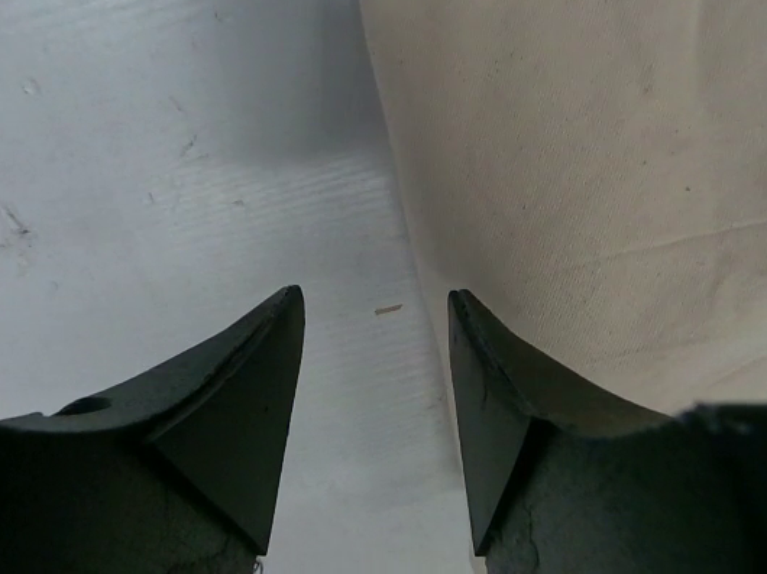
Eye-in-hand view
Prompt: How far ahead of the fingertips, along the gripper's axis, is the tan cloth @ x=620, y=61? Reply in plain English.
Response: Around 2.8 inches forward.

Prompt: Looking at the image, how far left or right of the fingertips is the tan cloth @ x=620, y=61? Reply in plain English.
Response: Estimate: 2.9 inches to the right.

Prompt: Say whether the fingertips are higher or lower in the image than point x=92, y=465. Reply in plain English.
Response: The fingertips are higher in the image.

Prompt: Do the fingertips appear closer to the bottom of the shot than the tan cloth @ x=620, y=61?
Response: Yes.

